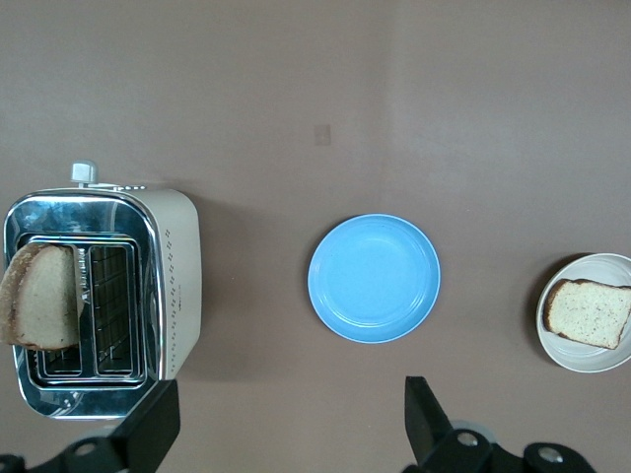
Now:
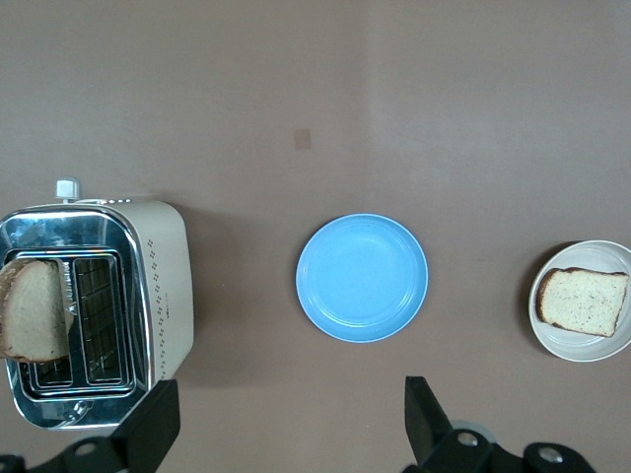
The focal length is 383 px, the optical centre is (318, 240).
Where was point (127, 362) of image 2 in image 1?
[139, 353]
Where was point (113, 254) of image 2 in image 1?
[131, 243]
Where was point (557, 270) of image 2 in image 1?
[567, 281]
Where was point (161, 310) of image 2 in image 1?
[174, 303]
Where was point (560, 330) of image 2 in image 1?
[565, 340]
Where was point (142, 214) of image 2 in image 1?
[159, 202]
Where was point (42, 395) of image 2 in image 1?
[49, 384]
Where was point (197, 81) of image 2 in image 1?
[218, 68]
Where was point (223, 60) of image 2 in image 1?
[246, 49]
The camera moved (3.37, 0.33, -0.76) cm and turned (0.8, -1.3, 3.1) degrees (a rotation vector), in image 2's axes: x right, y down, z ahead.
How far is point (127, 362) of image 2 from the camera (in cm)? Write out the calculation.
In image 1: (139, 353)
Lens distortion: small
Corrected for the turn = (139, 353) rotated by (-0.8, 1.3, -3.1) degrees = (155, 367)
Disparity in x = 155 - 127 = 28 px
Pixels from centre = 155 - 318 = -163 px
Depth = (focal length * move right - pixels from centre * move ahead) / disparity = (383 * 3.37 - (-163) * (-0.76)) / 28 = (1290.71 - 123.88) / 28 = 1166.83 / 28 = 41.7 cm
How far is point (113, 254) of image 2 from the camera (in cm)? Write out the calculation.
In image 1: (131, 243)
Lens distortion: small
Corrected for the turn = (131, 243) rotated by (-0.8, 1.3, -3.1) degrees = (142, 258)
Disparity in x = 142 - 113 = 29 px
Pixels from centre = 142 - 318 = -176 px
Depth = (focal length * move right - pixels from centre * move ahead) / disparity = (383 * 3.37 - (-176) * (-0.76)) / 29 = (1290.71 - 133.76) / 29 = 1156.95 / 29 = 39.9 cm
